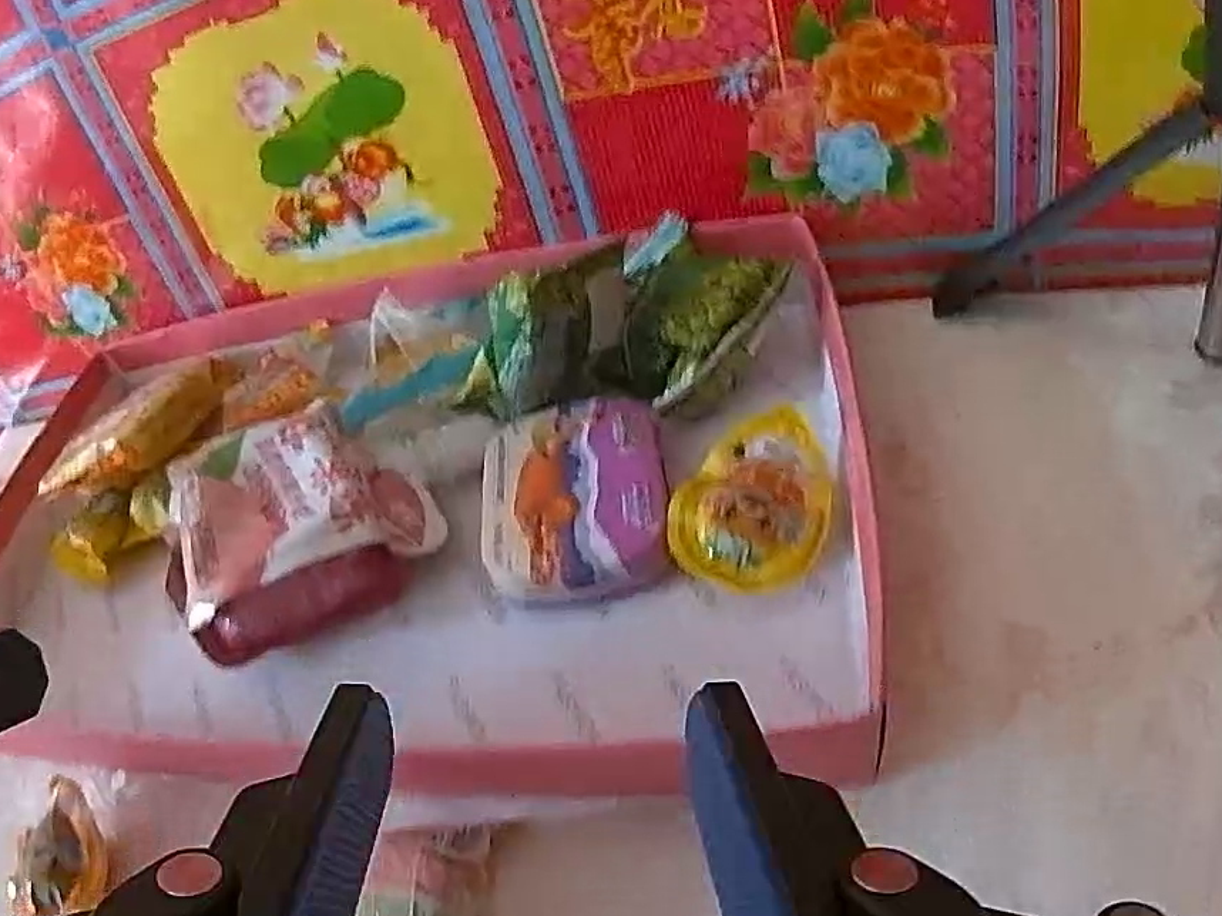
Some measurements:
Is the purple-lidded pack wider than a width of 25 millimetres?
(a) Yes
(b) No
a
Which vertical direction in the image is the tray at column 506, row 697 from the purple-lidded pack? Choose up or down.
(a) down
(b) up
a
